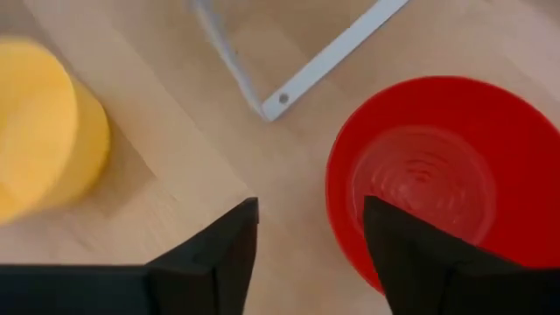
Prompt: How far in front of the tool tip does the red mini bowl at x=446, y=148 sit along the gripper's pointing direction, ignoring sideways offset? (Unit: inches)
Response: About 2.9 in.

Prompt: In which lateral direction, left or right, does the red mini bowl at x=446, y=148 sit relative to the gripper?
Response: Right, that's it.

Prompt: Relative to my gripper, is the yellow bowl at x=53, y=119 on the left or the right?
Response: Confirmed: left.

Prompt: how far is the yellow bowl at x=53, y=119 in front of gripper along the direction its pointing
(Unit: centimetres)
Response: 11.3 cm more.

